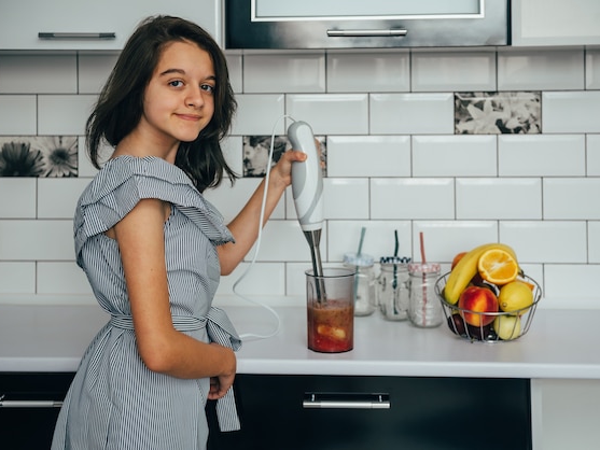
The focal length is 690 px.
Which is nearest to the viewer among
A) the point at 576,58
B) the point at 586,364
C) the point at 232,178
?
the point at 586,364

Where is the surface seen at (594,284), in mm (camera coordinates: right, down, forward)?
(779, 158, 1815)

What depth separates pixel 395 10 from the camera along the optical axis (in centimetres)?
150

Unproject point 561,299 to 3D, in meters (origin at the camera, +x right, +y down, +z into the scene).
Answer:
(0.69, 0.20, 1.81)

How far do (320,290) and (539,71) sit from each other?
0.90 m

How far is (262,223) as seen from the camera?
1.52 metres

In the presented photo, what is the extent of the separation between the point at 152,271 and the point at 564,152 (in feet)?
4.00

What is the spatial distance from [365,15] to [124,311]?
2.70 feet

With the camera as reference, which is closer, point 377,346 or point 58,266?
point 377,346

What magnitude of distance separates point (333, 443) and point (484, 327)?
39cm

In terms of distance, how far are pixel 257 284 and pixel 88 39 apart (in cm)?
76

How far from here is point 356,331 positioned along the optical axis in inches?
61.7

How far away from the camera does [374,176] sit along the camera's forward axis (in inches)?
72.8

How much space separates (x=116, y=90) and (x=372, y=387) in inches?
28.6

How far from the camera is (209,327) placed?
4.21 feet

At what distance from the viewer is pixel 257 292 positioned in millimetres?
1881

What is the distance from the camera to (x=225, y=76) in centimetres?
132

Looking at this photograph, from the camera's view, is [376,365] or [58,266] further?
[58,266]

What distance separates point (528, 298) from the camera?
142cm

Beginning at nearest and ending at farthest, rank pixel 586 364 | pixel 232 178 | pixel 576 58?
pixel 586 364
pixel 232 178
pixel 576 58

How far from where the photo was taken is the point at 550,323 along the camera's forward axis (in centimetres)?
163

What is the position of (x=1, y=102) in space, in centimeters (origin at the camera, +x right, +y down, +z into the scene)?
(-82, -34, 190)
